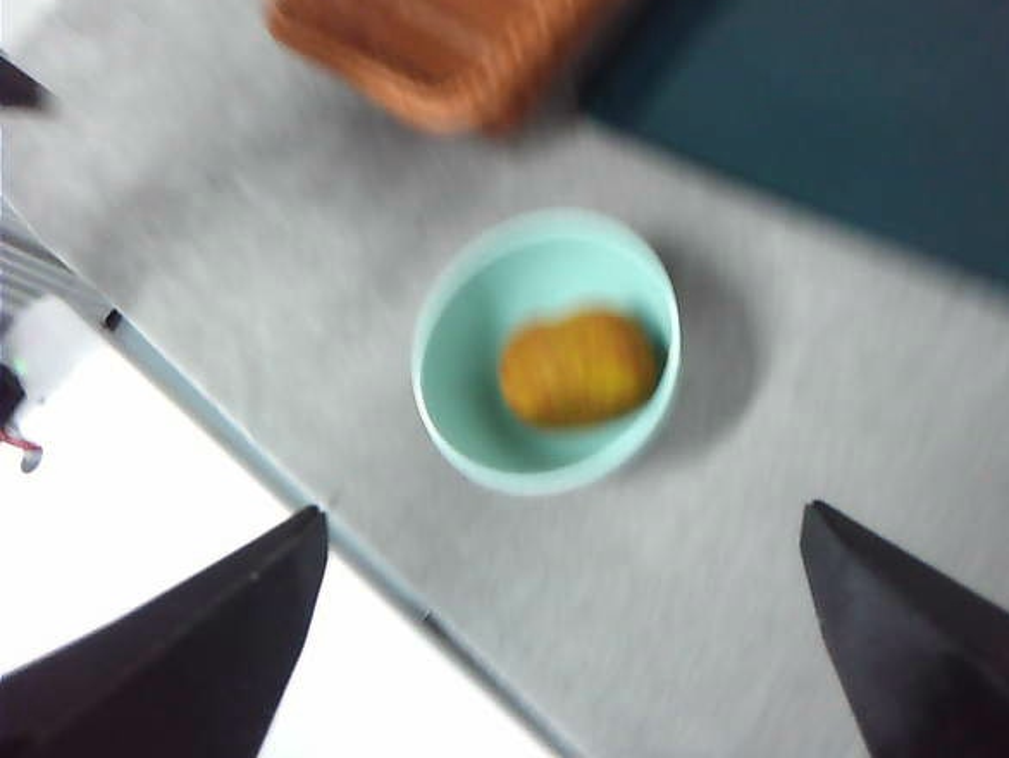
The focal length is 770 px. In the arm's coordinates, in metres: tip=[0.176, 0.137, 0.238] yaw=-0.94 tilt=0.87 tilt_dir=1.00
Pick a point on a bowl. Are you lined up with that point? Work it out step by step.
Bowl: at (450, 398)
Spot straight below the gripper: (776, 628)
Gap right in the image ≈ -0.126 m
Gap up in the image ≈ 0.096 m
Image right, in the arm's axes = (cos(yaw), sin(yaw)) = (cos(-0.94), sin(-0.94)) = (0.590, -0.808)
Image up, in the arm's axes = (-sin(yaw), cos(yaw)) = (0.808, 0.590)
Move = gap right · image right + gap up · image up = -0.126 · (0.590, -0.808) + 0.096 · (0.808, 0.590) = (0.003, 0.158) m
Target = tip + move = (0.176, 0.137) + (0.003, 0.158) = (0.179, 0.295) m
Length of the move = √(0.003² + 0.158²) = 0.158 m
Lined up (within 0.02 m)? 0.158 ≥ 0.02, so no
